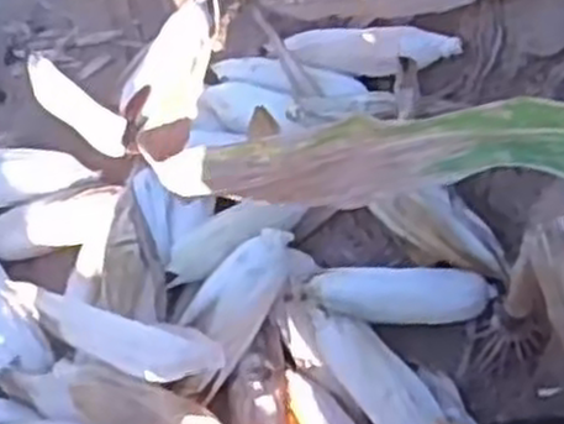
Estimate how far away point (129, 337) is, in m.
0.85
